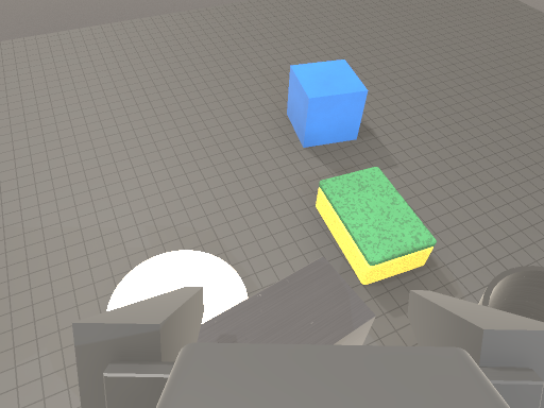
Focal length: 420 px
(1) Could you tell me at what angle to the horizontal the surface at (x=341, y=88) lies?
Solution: 2°
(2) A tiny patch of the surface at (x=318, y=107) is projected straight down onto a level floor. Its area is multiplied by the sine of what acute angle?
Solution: 0°
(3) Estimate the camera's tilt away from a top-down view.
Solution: 42°
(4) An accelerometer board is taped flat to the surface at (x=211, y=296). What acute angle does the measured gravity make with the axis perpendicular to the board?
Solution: 0°
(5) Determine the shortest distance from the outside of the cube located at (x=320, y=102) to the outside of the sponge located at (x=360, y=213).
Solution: 76 millimeters
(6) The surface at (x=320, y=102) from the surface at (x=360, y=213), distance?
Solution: 127 millimeters
